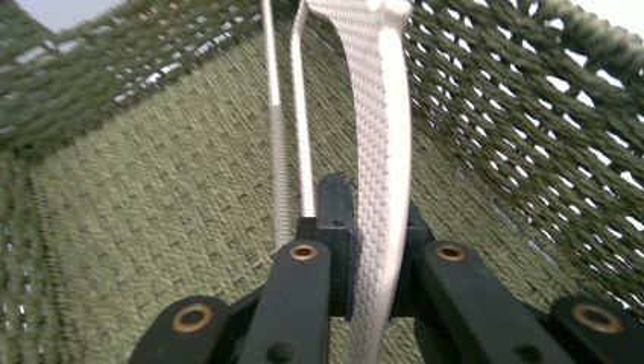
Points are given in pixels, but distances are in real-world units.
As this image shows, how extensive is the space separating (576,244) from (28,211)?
1.103 ft

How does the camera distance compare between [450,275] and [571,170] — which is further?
[571,170]

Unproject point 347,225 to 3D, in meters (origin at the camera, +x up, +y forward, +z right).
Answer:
(-0.011, 0.081, 0.006)

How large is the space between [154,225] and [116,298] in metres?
0.049

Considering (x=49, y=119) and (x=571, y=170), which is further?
(x=49, y=119)

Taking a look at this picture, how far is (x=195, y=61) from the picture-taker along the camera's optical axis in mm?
276

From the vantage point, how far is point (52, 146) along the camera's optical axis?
26.0cm

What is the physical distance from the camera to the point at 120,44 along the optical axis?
236 millimetres

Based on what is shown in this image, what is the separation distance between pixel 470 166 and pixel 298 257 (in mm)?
159

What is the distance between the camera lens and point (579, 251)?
161mm

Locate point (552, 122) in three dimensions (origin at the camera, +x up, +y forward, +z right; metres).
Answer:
(0.023, 0.127, 0.089)

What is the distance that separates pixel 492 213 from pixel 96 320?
0.246 metres

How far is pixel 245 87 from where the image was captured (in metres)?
0.258

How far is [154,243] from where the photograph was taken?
215mm

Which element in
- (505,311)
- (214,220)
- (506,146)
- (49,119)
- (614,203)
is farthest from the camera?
(49,119)

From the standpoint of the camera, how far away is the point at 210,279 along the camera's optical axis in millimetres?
200

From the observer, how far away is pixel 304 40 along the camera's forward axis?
0.269 meters

